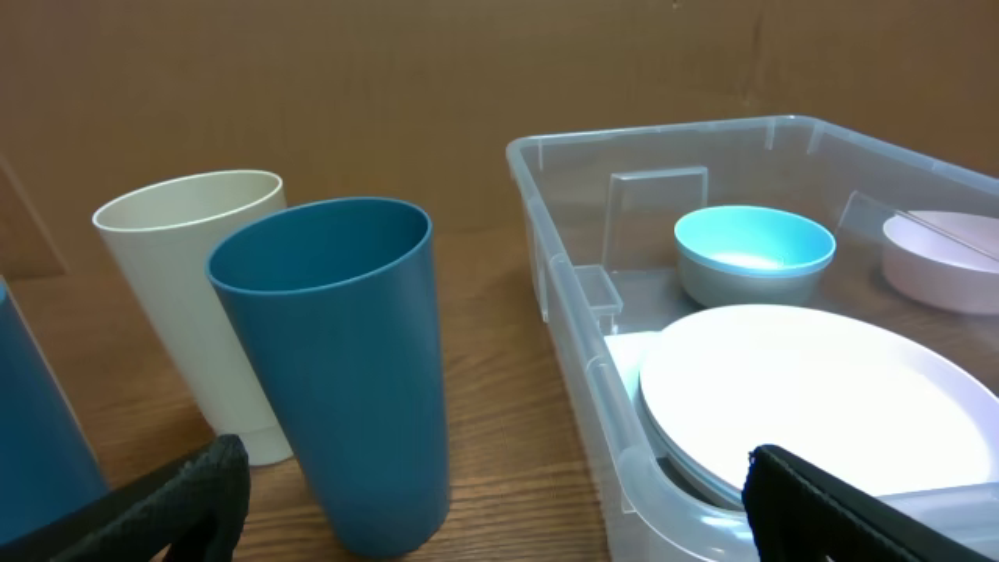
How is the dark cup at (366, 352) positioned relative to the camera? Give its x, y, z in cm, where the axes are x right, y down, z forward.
-5.0, 2.6, 18.7
